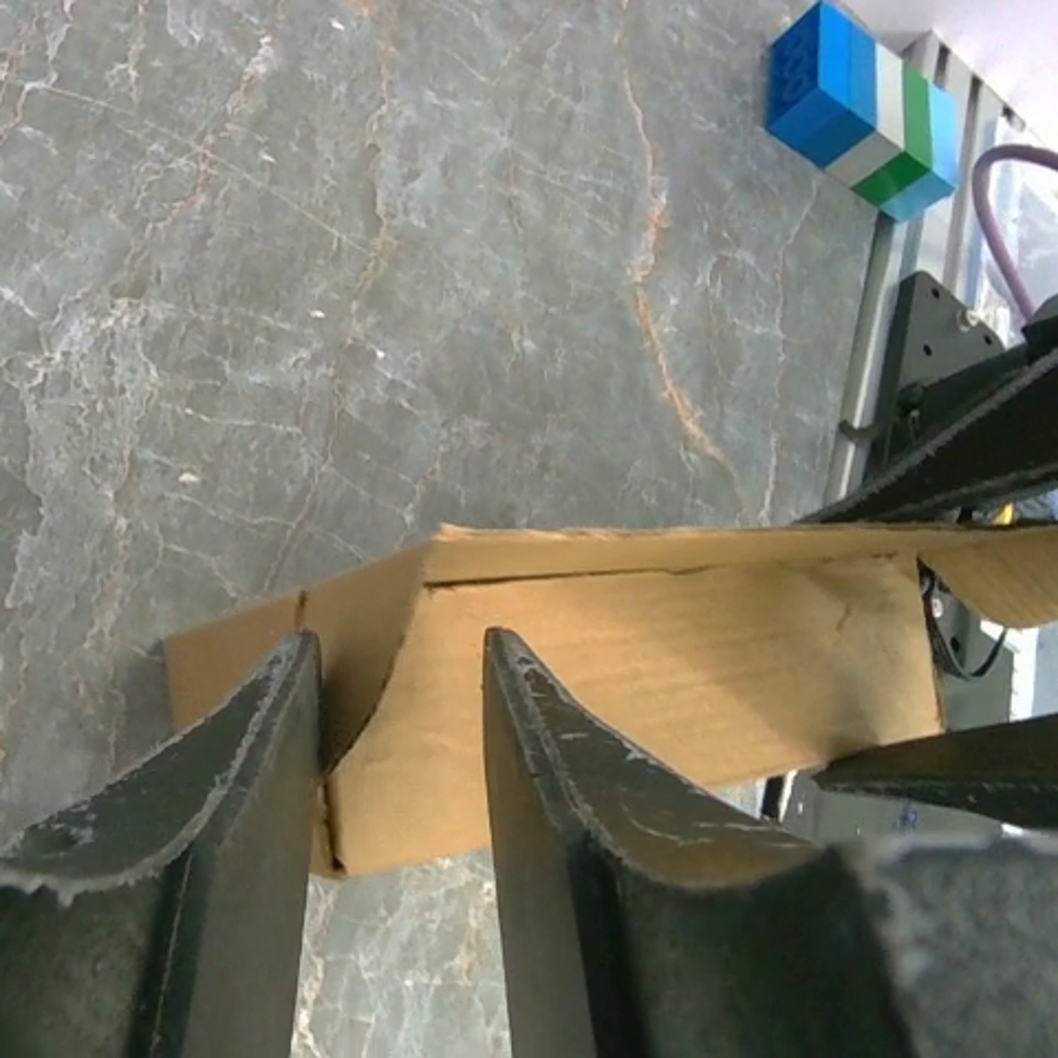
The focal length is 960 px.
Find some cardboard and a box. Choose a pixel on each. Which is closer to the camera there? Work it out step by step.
Cardboard: pixel (730, 638), depth ≈ 21.3 cm
Box: pixel (860, 111), depth ≈ 44.4 cm
Comparison: 21.3 < 44.4
Answer: cardboard
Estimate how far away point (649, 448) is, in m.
0.358
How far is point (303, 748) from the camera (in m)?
0.117
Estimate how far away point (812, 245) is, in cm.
44.8
